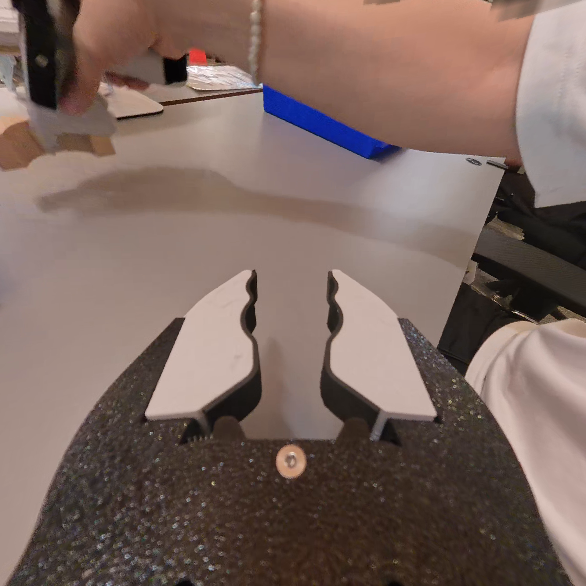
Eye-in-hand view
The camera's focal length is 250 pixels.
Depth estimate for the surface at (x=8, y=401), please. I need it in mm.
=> approx. 144 mm
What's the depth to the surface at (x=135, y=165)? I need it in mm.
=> approx. 323 mm
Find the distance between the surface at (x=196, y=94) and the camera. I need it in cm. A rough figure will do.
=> approx. 53 cm
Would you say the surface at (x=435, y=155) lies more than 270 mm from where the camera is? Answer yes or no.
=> yes
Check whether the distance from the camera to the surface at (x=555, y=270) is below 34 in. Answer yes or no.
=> yes
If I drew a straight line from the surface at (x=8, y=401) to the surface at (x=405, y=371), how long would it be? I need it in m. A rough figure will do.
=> approx. 0.22 m
